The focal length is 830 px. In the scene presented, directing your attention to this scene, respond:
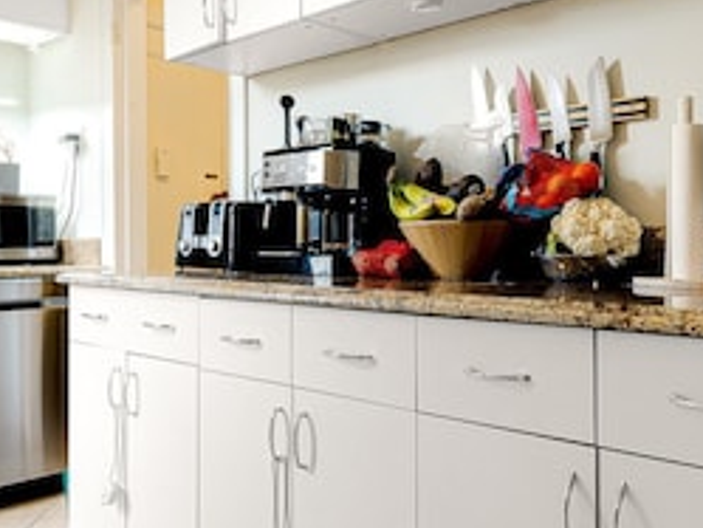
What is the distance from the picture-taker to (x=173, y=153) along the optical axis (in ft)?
12.8

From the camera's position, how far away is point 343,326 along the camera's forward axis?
1.58 meters

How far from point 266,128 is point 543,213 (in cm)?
127

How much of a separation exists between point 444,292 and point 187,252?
1.16 metres

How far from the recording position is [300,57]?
8.54ft

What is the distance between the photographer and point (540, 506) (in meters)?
1.25

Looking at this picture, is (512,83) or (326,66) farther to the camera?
(326,66)

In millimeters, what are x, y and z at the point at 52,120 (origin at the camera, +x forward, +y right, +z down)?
(4039, -1460, -706)

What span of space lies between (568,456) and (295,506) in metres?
0.66

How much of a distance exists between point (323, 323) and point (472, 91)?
0.86 meters

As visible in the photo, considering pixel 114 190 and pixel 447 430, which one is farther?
pixel 114 190

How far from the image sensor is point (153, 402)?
2098 millimetres

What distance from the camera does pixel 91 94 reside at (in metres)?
3.77

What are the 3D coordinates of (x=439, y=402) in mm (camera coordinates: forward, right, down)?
(1399, 147, 231)

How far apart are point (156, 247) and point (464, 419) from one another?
2712 mm

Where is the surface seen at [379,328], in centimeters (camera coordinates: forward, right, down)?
(150, 5, 12)

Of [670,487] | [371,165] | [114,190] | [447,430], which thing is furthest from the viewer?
[114,190]

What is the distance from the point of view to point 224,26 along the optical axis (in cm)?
239

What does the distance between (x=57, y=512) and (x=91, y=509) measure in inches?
42.0

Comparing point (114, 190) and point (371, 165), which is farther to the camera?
point (114, 190)

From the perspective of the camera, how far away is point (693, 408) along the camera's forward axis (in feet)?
3.54

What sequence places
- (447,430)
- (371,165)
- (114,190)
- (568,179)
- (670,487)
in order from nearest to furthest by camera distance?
(670,487), (447,430), (568,179), (371,165), (114,190)

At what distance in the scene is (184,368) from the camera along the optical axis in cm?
199
